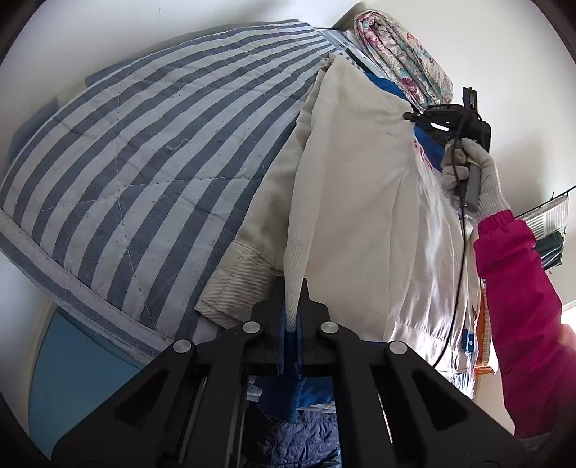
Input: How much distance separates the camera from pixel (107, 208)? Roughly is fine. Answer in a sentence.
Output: Pixel (107, 208) is at a depth of 103 millimeters.
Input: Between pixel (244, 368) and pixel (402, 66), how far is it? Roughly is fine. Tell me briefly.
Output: Straight-line distance, pixel (402, 66) to pixel (244, 368): 1462 millimeters.
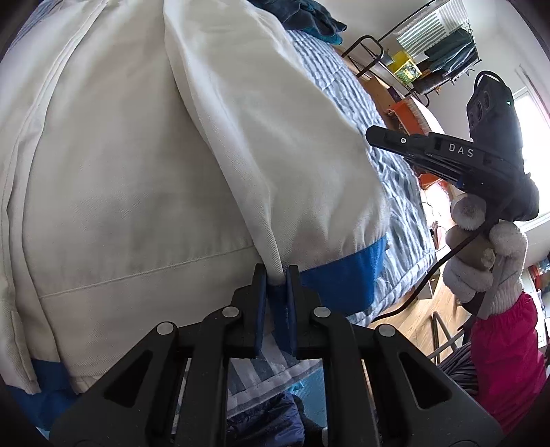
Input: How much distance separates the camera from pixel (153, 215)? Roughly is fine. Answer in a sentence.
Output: Pixel (153, 215) is at a depth of 114 millimeters.
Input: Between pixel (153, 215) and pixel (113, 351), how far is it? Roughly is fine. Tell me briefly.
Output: Straight-line distance, pixel (113, 351) to pixel (153, 215): 88 millimeters.
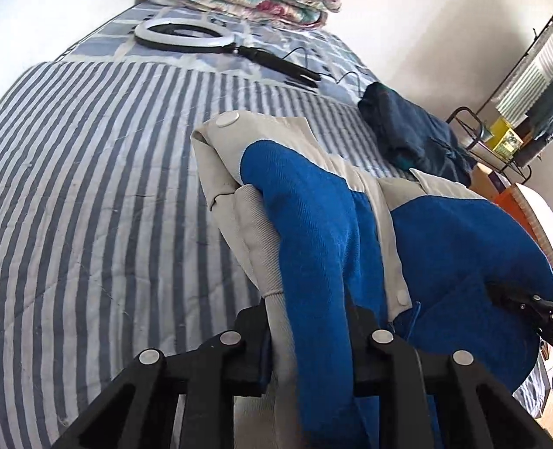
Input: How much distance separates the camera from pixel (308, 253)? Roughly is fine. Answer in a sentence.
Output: Pixel (308, 253) is at a depth of 91 millimeters.
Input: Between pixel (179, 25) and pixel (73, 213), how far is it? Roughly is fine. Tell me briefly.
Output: Straight-line distance, pixel (73, 213) to pixel (179, 25): 657 millimeters.
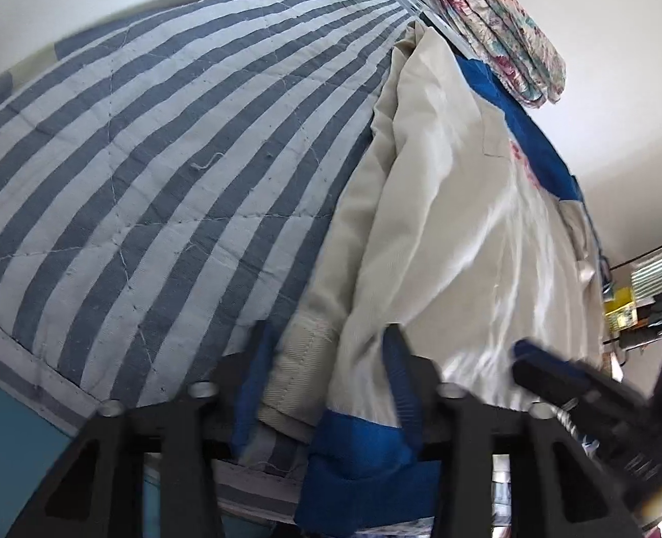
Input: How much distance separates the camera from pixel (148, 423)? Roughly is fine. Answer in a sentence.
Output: Pixel (148, 423) is at a depth of 65 millimeters.
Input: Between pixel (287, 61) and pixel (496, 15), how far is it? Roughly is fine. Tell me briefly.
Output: Straight-line distance, pixel (496, 15) to pixel (287, 61): 1253 millimeters.
